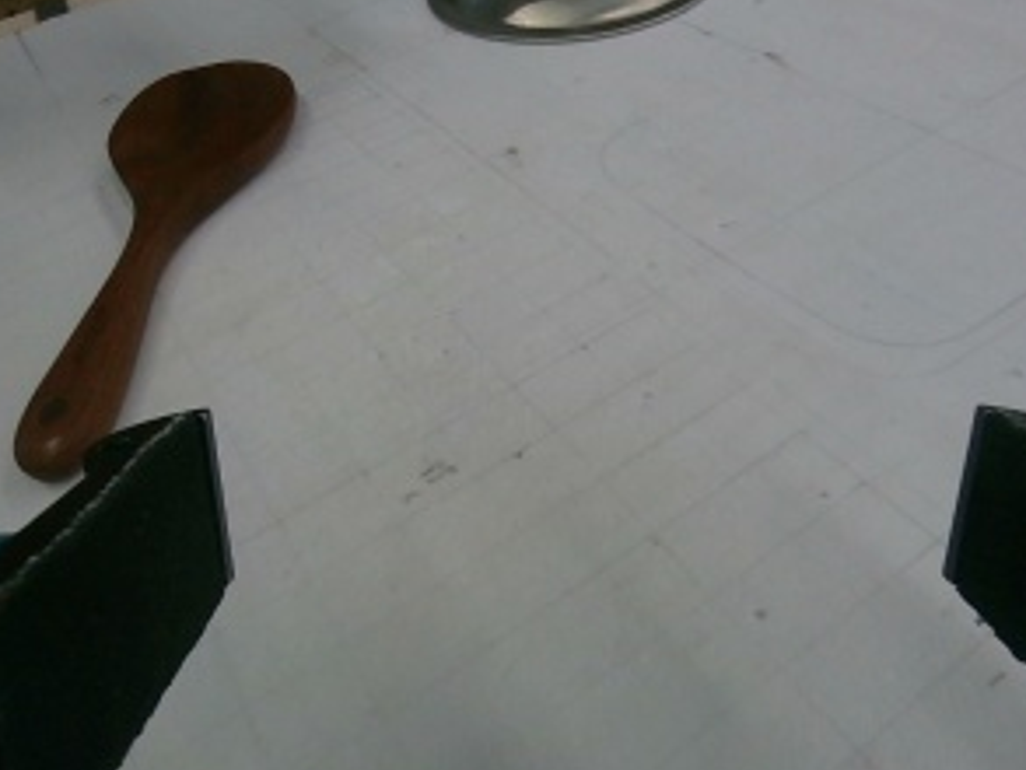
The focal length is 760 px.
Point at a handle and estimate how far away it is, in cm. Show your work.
Location: (75, 407)
Edges: (73, 331), (134, 366)
Span in the image = sqrt((134 - 73)**2 + (366 - 331)**2) = 70 px
Real span ~ 2.1 cm
Depth = focal length * real span / span in the image = 760 * 2.1 / 70 = 22.8 cm
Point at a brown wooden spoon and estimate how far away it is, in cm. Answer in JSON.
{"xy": [201, 124], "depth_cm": 30.7}
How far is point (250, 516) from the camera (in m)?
0.19
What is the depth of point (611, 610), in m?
0.17
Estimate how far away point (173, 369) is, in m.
0.23
